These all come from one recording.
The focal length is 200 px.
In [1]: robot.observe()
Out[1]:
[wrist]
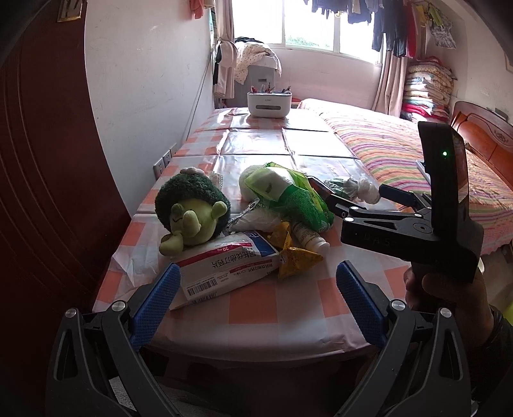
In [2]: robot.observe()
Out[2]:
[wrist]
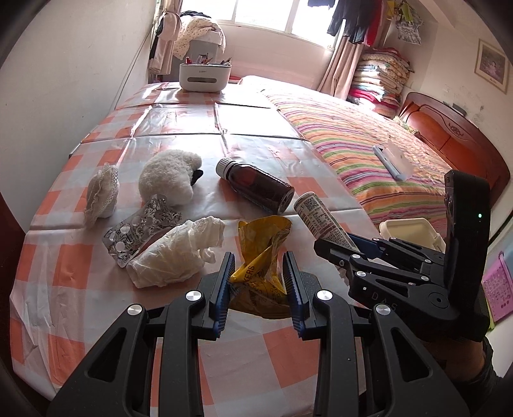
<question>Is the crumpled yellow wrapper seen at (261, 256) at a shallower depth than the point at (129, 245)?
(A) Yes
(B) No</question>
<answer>A</answer>
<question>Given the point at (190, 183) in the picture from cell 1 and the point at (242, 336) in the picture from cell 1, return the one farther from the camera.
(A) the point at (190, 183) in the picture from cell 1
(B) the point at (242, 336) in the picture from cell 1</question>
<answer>A</answer>
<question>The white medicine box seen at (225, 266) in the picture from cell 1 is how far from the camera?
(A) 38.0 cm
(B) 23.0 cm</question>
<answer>B</answer>
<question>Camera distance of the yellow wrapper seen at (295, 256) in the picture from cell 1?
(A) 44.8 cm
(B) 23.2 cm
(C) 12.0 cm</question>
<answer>B</answer>
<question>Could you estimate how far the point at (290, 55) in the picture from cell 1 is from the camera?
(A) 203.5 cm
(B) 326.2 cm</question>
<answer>A</answer>
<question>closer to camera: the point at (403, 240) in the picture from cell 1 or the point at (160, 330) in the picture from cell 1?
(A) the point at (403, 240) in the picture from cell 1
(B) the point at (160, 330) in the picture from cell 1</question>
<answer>A</answer>
